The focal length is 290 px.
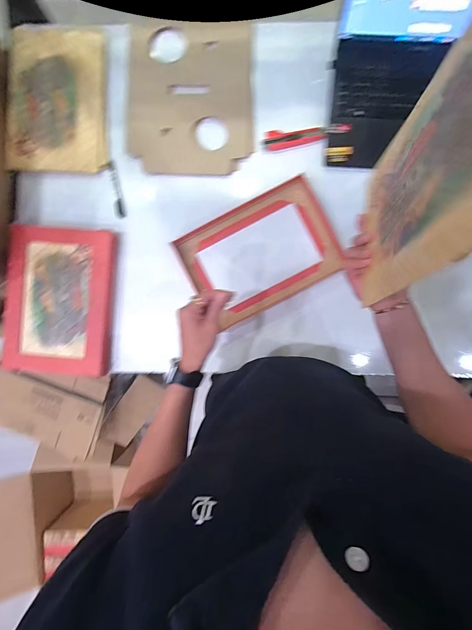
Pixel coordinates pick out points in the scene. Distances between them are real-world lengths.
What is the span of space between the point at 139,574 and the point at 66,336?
0.56 metres

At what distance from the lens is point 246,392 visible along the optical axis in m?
0.42

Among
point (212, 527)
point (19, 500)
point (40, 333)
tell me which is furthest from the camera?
point (19, 500)

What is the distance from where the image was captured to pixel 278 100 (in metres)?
0.75

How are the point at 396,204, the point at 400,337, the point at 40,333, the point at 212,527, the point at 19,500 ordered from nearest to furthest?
the point at 212,527
the point at 396,204
the point at 400,337
the point at 40,333
the point at 19,500

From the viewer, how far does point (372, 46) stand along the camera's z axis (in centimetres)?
58.1

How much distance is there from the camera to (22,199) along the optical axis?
0.66 m

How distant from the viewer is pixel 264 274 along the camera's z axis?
661 mm

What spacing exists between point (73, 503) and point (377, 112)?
6.016 ft

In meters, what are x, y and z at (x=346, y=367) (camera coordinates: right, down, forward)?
(0.244, 0.115, 0.634)

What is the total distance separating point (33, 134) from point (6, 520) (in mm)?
1400

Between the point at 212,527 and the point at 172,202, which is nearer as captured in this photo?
the point at 212,527

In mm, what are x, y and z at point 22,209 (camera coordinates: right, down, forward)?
(-482, -238, 657)

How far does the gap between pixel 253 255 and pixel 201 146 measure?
0.887 ft

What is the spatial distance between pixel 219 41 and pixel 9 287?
2.328ft

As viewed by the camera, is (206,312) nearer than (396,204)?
No

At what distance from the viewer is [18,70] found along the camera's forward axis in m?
0.65

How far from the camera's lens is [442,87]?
276 mm

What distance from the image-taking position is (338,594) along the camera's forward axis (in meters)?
0.16

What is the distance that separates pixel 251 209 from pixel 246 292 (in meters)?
0.18

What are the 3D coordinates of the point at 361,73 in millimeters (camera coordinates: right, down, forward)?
(258, -498, 606)

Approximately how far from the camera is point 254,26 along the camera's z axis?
652 mm

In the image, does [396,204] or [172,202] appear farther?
[172,202]
